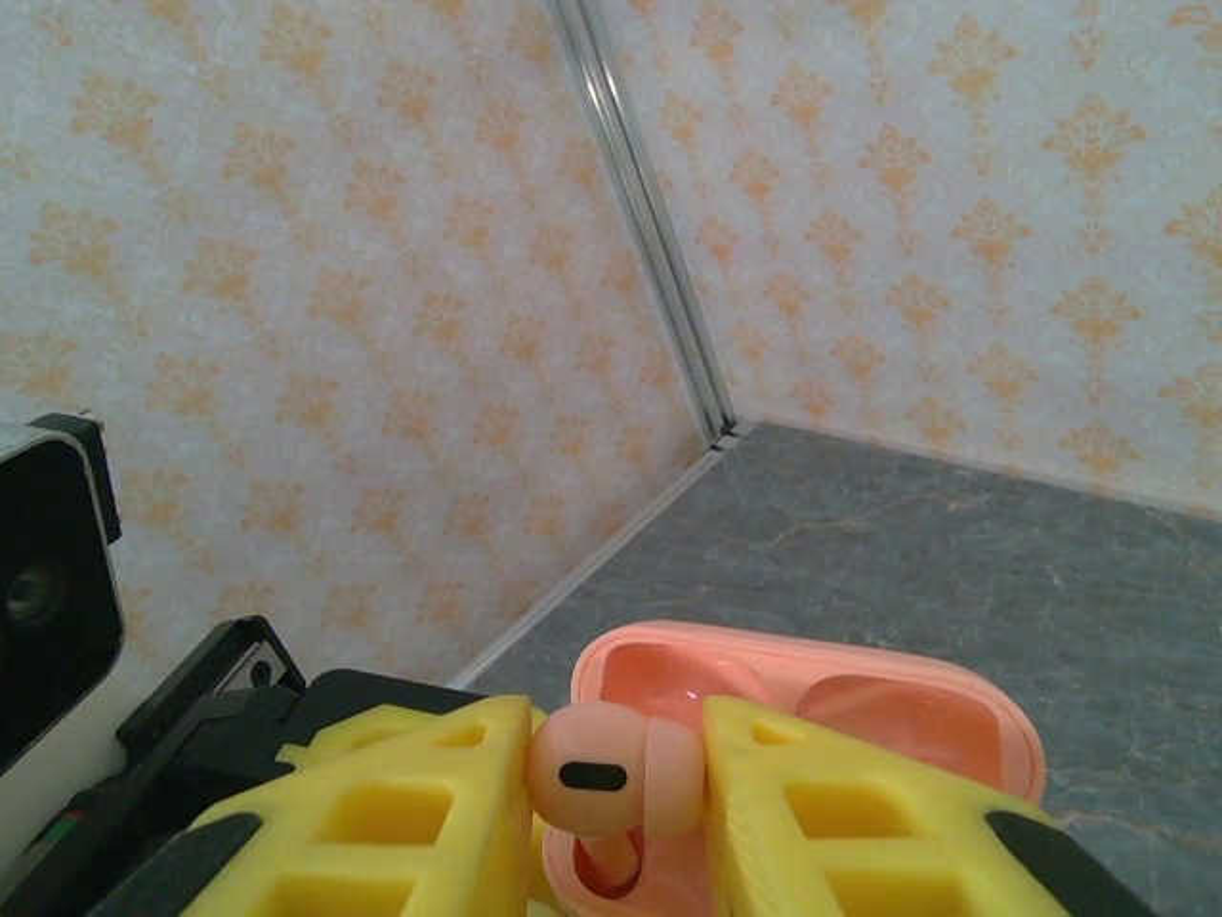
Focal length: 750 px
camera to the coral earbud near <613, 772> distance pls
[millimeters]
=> 80 mm
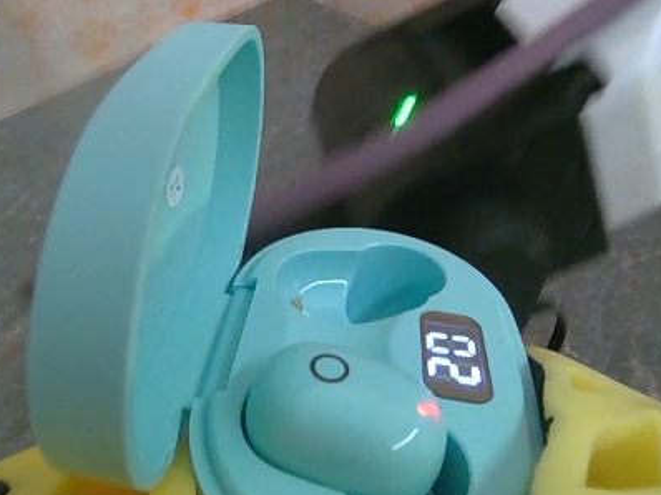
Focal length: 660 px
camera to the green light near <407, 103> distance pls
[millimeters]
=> 168 mm
